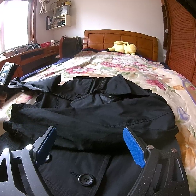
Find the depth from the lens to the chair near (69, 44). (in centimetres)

114.6

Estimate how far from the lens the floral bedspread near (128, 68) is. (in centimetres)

73.6

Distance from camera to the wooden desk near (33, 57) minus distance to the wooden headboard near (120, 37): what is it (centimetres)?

-33.7

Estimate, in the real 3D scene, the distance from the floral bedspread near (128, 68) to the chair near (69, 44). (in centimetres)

94.2

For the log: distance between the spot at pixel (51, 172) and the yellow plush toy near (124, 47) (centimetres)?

152.6

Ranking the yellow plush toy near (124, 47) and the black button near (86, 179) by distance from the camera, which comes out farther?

yellow plush toy

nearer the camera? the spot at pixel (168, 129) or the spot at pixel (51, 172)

spot at pixel (51, 172)

